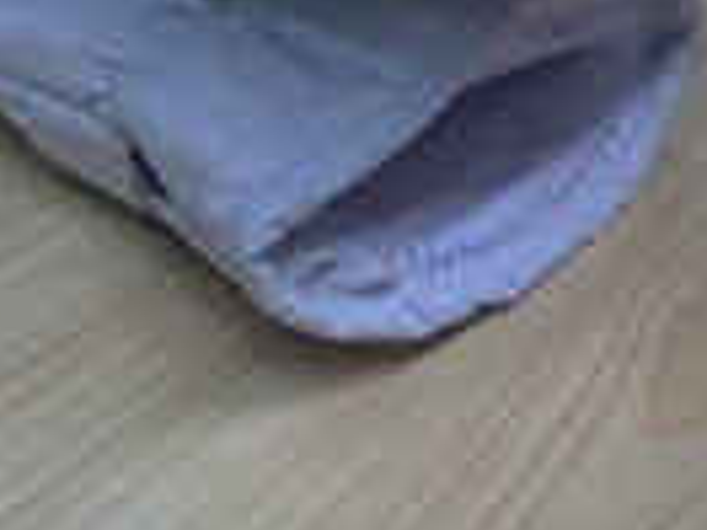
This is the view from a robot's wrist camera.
closer to viewer the spot at (704, 495) vs the spot at (511, 307)	The spot at (704, 495)
camera range to the spot at (77, 163)	20 cm
distance from the spot at (704, 495) to the spot at (693, 265)	5 cm
estimated depth of the spot at (693, 265)	20 cm
the spot at (222, 393) range from camera	18 cm
Distance (the spot at (377, 350), the spot at (623, 382))	4 cm
real distance the spot at (222, 393) to the spot at (511, 307)	5 cm
